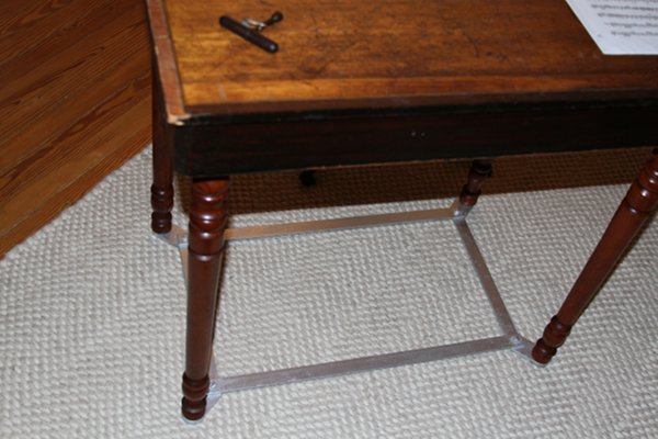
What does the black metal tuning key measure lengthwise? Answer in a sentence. In real life, the black metal tuning key is about 11 centimetres long.
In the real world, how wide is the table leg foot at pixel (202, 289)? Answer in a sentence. To grasp the table leg foot at pixel (202, 289), the gripper must open about 5 centimetres.
